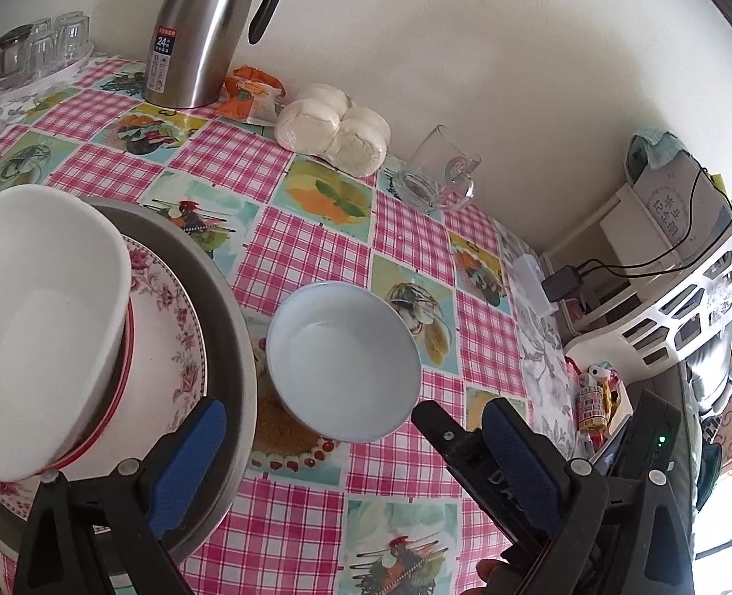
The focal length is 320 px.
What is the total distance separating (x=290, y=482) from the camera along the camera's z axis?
0.623ft

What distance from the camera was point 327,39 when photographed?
1.252 feet

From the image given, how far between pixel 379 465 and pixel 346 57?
557 mm

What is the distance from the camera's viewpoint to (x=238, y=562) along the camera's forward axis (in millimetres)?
139

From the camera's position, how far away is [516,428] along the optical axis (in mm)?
86

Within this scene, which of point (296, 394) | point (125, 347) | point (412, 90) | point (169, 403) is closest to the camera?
point (125, 347)

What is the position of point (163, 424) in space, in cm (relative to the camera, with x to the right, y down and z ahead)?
(-11.1, 6.9, 13.9)

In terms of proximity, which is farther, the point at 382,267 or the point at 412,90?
the point at 412,90

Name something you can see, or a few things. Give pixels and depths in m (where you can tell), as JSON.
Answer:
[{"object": "metal basin", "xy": [244, 347], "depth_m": 0.167}, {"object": "glass mug", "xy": [443, 173]}, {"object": "steel thermos", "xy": [197, 42]}, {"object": "floral plate", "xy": [172, 328], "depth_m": 0.164}, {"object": "white rack", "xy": [678, 276]}, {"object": "pale blue bowl", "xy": [343, 363], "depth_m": 0.234}]

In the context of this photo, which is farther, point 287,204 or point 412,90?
point 412,90

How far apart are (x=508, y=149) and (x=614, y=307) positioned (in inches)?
14.14

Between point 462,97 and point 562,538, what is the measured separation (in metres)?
0.580

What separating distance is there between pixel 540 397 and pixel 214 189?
0.487 m

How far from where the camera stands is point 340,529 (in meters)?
0.185

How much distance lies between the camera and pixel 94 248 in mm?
96

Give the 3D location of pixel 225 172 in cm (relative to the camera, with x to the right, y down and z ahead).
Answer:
(-15.1, -13.9, 30.3)

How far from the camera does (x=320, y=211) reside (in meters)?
0.342

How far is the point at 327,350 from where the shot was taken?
233 mm
